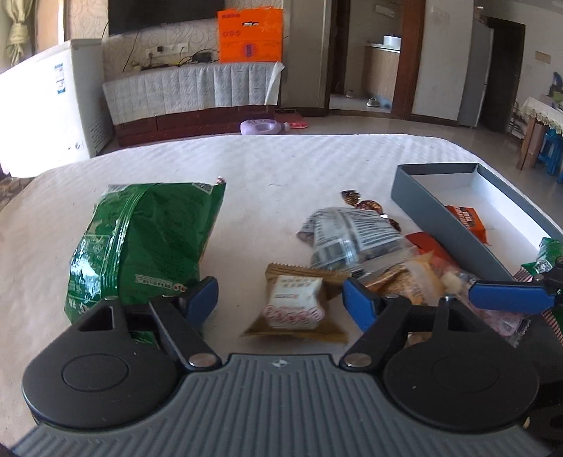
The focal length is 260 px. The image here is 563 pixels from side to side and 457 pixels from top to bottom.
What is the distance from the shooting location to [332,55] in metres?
1.937

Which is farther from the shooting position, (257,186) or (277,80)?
(277,80)

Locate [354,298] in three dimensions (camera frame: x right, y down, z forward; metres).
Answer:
(0.037, 0.040, 0.127)

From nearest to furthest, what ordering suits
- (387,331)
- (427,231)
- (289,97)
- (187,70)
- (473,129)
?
1. (387,331)
2. (427,231)
3. (187,70)
4. (289,97)
5. (473,129)

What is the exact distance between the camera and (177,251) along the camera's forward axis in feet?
0.486

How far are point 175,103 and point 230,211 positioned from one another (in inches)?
64.76

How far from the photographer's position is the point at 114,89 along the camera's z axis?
4.398ft

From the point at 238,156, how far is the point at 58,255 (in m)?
0.271

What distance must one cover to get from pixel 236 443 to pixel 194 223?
141mm

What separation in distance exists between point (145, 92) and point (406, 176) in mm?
1773

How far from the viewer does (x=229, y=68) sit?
4.847ft

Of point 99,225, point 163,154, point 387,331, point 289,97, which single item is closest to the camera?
point 387,331

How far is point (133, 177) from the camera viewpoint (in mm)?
320

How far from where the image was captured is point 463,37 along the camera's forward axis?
1925 mm

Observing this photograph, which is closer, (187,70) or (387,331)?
(387,331)

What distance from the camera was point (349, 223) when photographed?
197 mm

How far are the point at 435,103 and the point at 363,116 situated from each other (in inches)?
39.09

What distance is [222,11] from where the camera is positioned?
1226mm

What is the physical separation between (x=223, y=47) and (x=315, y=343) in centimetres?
180.2

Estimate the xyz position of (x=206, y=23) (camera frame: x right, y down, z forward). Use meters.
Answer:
(-0.591, -1.548, 1.568)

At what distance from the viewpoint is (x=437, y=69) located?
7.102ft

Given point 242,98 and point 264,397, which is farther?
point 242,98

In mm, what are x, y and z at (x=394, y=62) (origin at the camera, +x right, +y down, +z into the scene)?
(1369, -1926, 2552)
